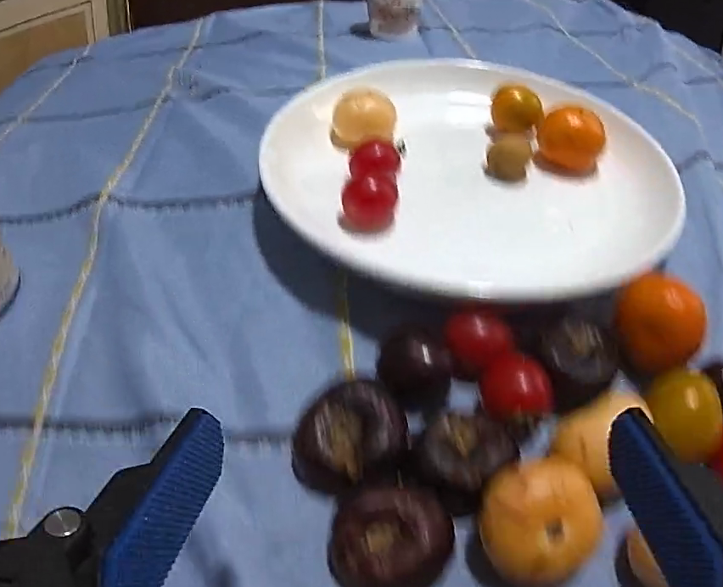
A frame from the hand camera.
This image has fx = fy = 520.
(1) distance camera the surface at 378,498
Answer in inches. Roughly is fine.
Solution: 7 in
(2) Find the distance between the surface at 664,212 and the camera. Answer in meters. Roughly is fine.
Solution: 0.26 m
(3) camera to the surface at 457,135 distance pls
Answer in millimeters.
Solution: 354 mm
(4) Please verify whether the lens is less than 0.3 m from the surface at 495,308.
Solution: yes
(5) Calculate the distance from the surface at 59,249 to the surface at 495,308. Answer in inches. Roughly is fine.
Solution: 10 in
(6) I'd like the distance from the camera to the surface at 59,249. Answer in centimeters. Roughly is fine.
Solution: 29 cm
